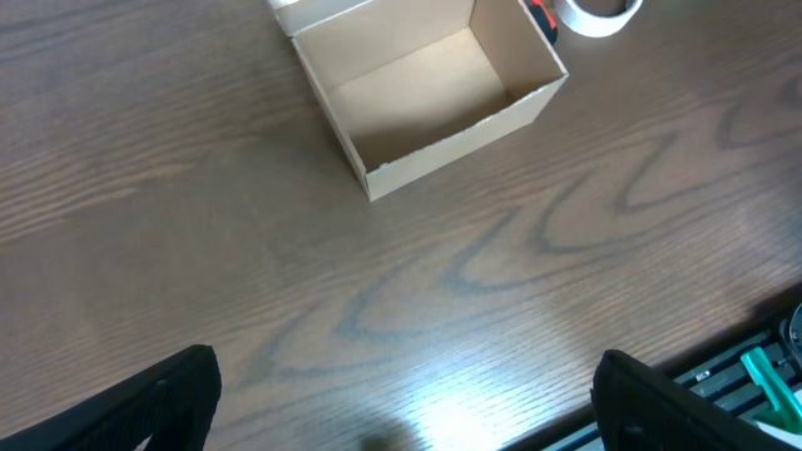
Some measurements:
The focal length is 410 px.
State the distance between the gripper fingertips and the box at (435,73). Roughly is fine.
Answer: 40 cm
